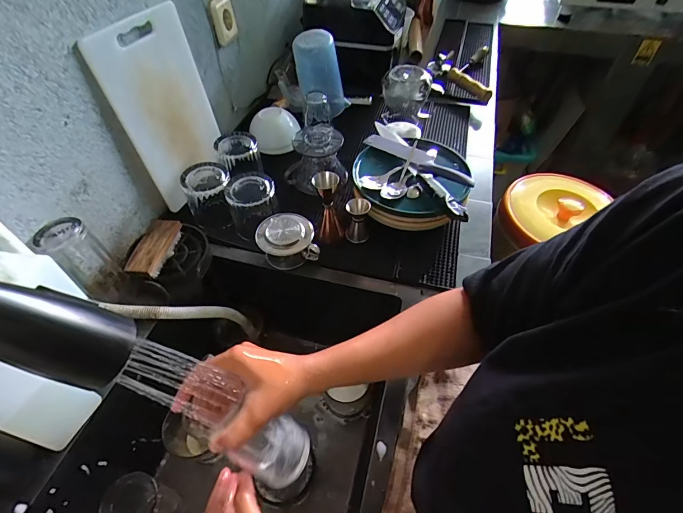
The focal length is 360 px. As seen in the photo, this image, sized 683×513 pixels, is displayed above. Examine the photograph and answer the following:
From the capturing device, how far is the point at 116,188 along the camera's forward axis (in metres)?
0.59

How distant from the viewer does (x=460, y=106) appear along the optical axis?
980 mm

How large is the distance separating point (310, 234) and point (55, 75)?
1.303 ft

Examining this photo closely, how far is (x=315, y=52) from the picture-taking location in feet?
2.65

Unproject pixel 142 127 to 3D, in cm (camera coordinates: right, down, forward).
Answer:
(-32.4, -20.9, 59.3)

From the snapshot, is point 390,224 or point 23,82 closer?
point 23,82

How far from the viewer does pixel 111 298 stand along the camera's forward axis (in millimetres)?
543

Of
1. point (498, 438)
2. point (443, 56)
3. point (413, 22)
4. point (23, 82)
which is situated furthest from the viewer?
point (413, 22)

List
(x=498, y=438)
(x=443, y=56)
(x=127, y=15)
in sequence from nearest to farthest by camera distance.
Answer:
(x=498, y=438)
(x=127, y=15)
(x=443, y=56)

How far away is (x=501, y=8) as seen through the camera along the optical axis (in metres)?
1.59

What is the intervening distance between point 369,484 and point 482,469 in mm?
216

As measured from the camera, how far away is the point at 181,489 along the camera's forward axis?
0.61 meters

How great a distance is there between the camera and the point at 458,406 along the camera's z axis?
280mm

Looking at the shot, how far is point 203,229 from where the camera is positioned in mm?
684

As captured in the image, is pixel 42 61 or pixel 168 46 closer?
pixel 42 61

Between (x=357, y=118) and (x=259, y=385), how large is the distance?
0.85 metres

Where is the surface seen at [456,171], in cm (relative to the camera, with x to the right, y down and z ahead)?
(20.2, -14.9, 64.0)

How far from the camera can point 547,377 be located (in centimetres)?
22.5

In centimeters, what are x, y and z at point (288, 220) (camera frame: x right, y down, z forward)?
(-8.8, -6.0, 61.1)

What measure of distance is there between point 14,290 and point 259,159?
57.0cm

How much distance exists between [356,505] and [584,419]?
1.770 feet

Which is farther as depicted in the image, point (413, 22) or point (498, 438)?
point (413, 22)

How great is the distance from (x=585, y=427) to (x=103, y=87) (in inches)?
26.52
